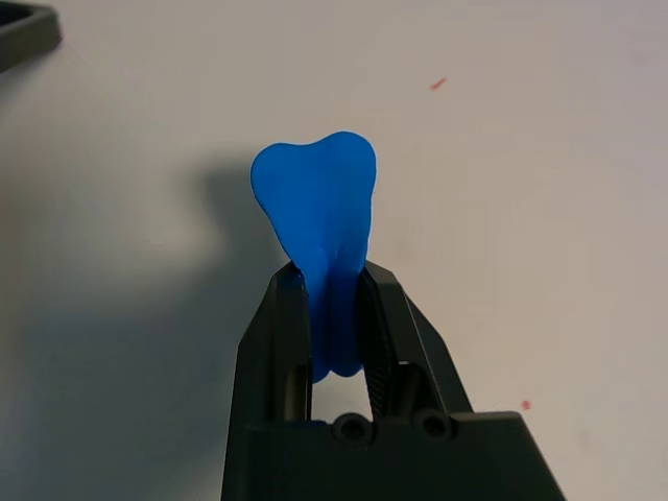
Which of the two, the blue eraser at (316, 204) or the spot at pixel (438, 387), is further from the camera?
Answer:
blue eraser at (316, 204)
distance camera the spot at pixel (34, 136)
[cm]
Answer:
17.3
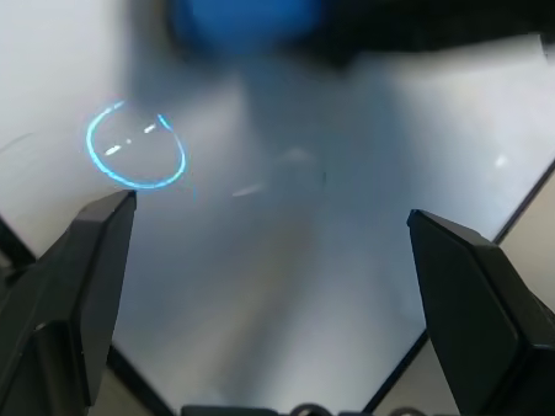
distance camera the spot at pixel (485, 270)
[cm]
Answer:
9.8
